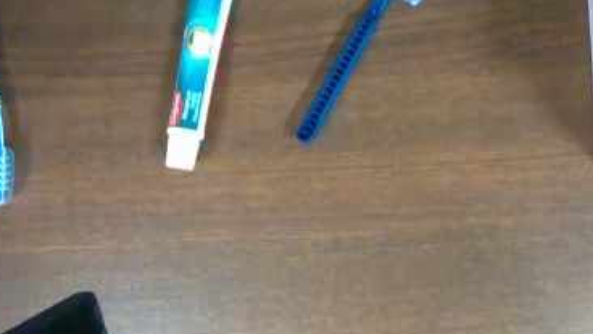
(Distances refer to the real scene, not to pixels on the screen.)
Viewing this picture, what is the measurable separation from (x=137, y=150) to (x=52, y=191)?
60 mm

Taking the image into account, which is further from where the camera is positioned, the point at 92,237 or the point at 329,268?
the point at 92,237

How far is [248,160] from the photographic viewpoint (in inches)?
12.92

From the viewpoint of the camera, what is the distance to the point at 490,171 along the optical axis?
30.3 cm

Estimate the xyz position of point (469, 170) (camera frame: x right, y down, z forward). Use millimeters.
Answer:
(104, 2, 305)

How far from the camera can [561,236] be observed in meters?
0.295

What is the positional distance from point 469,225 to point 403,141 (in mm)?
64

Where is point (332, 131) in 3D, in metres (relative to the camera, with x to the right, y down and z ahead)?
(0.023, -0.022, 0.320)

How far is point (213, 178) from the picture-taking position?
332mm

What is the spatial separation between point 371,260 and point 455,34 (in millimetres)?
146

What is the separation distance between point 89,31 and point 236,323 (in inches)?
8.10

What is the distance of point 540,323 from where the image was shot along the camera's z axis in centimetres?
29.6

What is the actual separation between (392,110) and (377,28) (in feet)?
0.171

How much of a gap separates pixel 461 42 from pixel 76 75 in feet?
0.800

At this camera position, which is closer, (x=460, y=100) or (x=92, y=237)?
(x=460, y=100)

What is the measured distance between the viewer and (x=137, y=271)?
33.9 centimetres

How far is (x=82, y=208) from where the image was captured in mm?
346

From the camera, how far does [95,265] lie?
34.3 centimetres

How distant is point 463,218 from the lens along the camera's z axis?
30.5 centimetres

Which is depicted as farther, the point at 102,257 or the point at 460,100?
the point at 102,257

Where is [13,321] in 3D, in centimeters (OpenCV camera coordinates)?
(-17.2, 9.4, 35.1)
